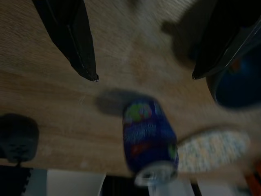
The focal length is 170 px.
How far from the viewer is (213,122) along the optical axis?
1.158 feet

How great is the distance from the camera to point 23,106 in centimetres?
25.7

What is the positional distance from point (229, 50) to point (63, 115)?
268 mm

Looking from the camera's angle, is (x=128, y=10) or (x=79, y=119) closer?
(x=128, y=10)

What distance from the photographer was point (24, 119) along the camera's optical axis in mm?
276

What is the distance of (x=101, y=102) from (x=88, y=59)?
0.611ft

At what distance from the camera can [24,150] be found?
0.287 meters

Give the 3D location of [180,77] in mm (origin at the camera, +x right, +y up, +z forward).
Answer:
(76, 29, 253)

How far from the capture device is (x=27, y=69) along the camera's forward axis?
0.215 metres

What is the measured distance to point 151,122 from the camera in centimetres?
22.9

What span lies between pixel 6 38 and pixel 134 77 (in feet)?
0.530

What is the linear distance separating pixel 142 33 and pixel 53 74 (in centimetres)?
12.9

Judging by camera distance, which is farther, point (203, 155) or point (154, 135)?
point (203, 155)

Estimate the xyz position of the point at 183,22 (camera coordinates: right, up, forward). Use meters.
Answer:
(0.062, 0.086, 0.193)

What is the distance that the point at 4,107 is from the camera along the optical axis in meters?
0.253

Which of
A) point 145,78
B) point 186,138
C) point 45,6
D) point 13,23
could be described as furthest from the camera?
point 186,138

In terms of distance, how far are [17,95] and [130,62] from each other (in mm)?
174

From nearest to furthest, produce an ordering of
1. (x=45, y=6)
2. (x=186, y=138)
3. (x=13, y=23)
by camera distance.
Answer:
(x=45, y=6) < (x=13, y=23) < (x=186, y=138)

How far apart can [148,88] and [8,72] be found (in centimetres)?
19.6

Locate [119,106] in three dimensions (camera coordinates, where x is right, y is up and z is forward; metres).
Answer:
(-0.019, -0.018, 0.282)

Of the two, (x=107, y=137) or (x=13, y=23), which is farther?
(x=107, y=137)

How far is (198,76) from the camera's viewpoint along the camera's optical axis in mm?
100

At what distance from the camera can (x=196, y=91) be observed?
280mm
